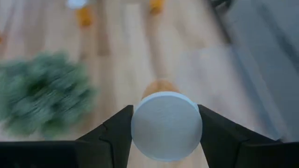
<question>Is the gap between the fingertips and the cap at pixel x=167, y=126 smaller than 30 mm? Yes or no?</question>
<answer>yes</answer>
